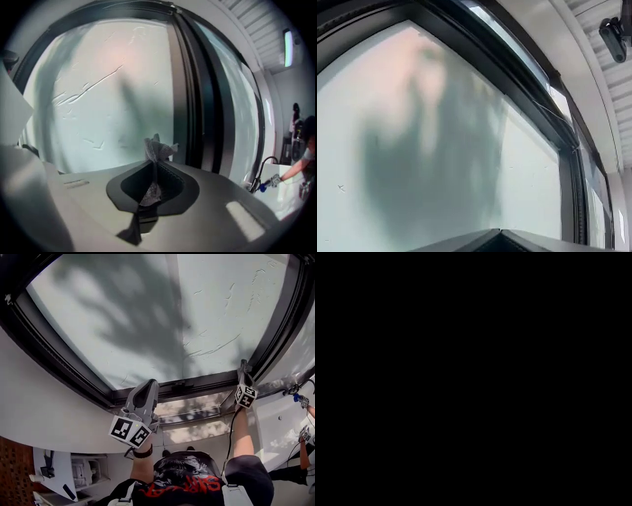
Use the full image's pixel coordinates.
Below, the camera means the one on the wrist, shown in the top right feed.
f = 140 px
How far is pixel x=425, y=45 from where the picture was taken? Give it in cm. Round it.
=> ~35 cm.
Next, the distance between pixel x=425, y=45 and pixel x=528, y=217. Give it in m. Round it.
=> ~0.55 m.
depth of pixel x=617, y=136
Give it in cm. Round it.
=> ~140 cm.
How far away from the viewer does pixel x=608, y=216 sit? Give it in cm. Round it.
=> ~122 cm.
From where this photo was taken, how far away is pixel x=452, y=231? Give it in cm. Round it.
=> ~19 cm.
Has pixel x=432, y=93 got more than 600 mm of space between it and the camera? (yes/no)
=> No.
